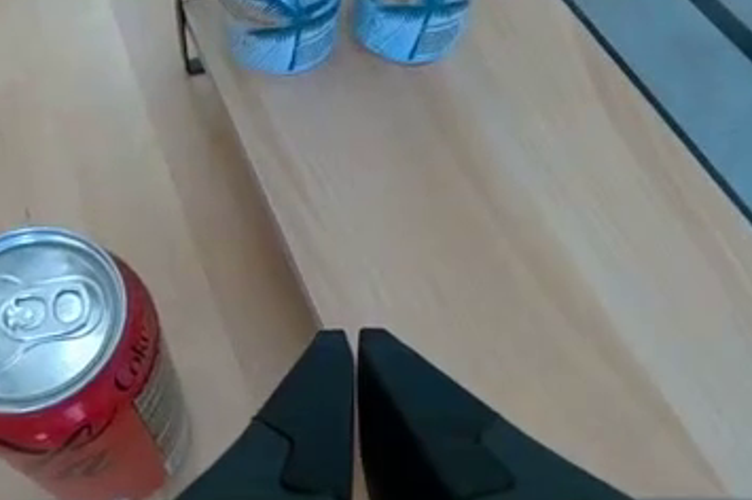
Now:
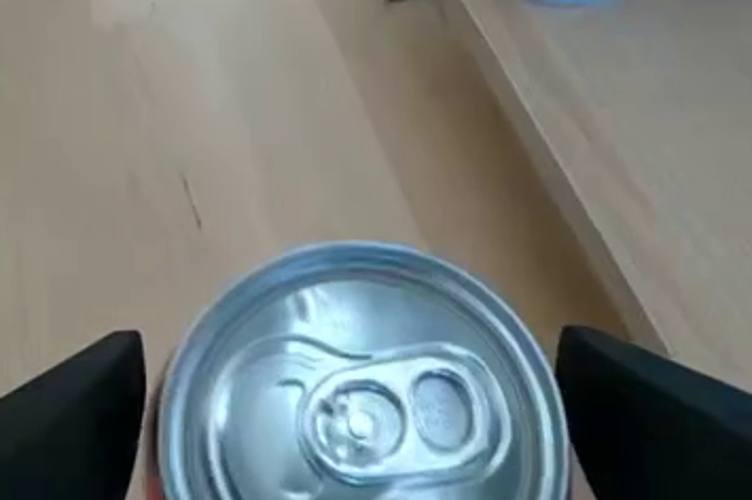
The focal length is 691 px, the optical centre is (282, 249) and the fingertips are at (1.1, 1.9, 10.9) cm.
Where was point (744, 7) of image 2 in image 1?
[407, 79]
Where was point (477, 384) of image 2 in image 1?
[87, 293]
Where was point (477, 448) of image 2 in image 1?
[83, 321]
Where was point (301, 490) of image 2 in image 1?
out of view
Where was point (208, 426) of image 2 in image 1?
out of view
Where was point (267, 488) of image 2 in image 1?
out of view
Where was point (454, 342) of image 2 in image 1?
[80, 274]
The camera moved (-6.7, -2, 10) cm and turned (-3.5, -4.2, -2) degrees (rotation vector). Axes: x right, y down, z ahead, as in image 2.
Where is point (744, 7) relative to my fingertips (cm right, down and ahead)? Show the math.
Same point in image 1: (407, 79)
Lens distortion: small
Without the rotation = (407, 79) rotated by (3.5, 4.2, 2) degrees = (470, 36)
Shift in x = 470 - 744 = -274 px
Pixels from centre = 470 - 282 = 188 px
Depth = (focal length * move right - pixels from centre * move ahead) / shift = (691 * (-6.7) - 188 * 10) / (-274) = (-4629.7 - 1880) / (-274) = -6509.7 / (-274) = 23.8 cm
Right of the camera: about 16.1 cm
Down from the camera: about -8.5 cm
From the fingertips = (right, down, depth) - fingertips = (16.1, -8.5, 23.8) - (1.1, 1.9, 10.9) = (15.0, -10.4, 12.9) cm
Would closing now pinch that exact spot? no
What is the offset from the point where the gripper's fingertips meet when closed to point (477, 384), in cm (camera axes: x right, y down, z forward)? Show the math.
Same point in image 1: (87, 293)
Lens distortion: small
Without the rotation = (87, 293) rotated by (3.5, 4.2, 2) degrees = (140, 244)
Shift in x = 140 - 477 = -337 px
Pixels from centre = 140 - 282 = -142 px
Depth = (focal length * move right - pixels from centre * move ahead) / shift = (691 * (-6.7) - (-142) * 10) / (-337) = (-4629.7 - (-1420)) / (-337) = -3209.7 / (-337) = 9.5 cm
Right of the camera = (x - centre x) * depth / focal length = (477 - 282) * 9.5 / 691 = 2.7 cm
Down from the camera = (y - centre y) * depth / focal length = (384 - 249) * 9.5 / 691 = 1.9 cm
From the fingertips = (right, down, depth) - fingertips = (2.7, 1.9, 9.5) - (1.1, 1.9, 10.9) = (1.6, 0.0, -1.4) cm
Would closing now pinch that exact spot? yes
